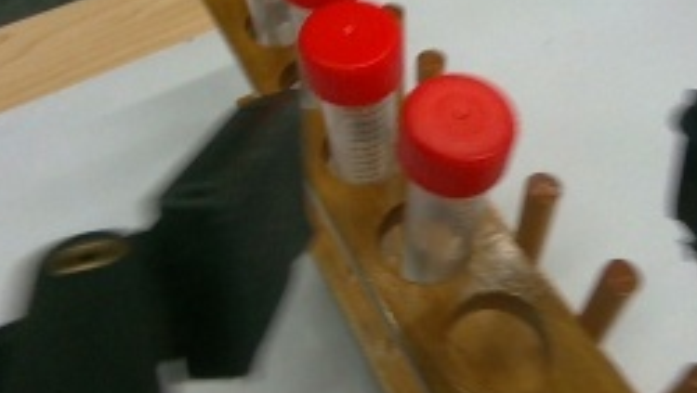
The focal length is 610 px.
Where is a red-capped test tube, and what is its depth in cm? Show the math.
Location: (455, 112)
Opposite edges: (408, 179), (497, 179)
Apparent span = 497 - 408 = 89 px
Real span ≈ 1.6 cm
Depth = focal length * real span / apparent span = 610 * 1.6 / 89 = 11.0 cm
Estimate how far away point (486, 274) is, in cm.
13.5
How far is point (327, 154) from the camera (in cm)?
15.8
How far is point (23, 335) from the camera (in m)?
0.056
